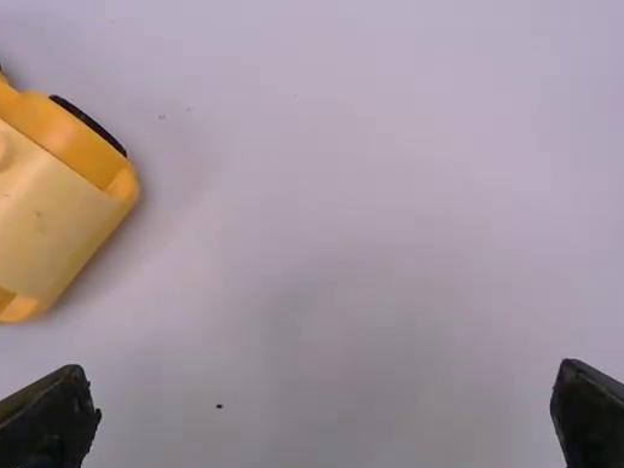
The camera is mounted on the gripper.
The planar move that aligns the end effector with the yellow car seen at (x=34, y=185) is 2.8 inches to the left and 1.2 inches up.
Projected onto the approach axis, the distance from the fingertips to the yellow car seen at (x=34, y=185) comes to 1.4 inches.
